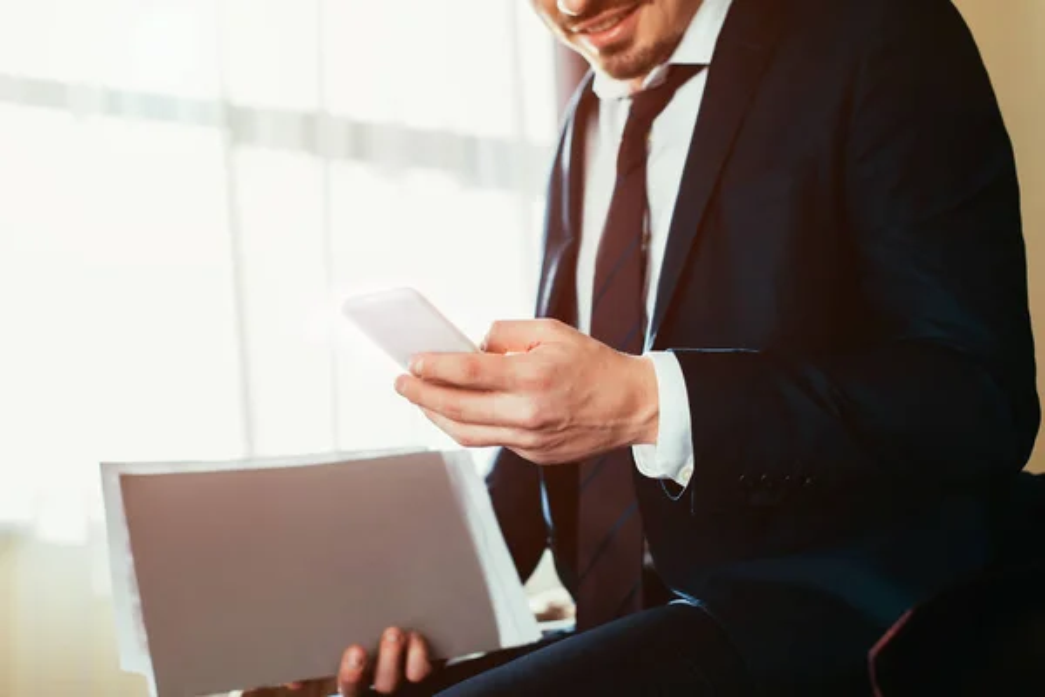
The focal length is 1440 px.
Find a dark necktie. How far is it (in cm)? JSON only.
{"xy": [619, 331], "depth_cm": 108.9}
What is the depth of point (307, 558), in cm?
102.0
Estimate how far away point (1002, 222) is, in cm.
97.3
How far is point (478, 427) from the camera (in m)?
0.883
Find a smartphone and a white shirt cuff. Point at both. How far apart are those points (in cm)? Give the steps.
Smartphone: pixel (406, 324), depth ≈ 86.8 cm
White shirt cuff: pixel (669, 426), depth ≈ 90.3 cm
Gap in the image plane ≈ 17.4 cm
Depth gap = 90.3 − 86.8 = 3.5 cm
Straight-line distance = √(gap in the image plane² + depth gap²) = √(17.4² + 3.5²) = 17.7 cm
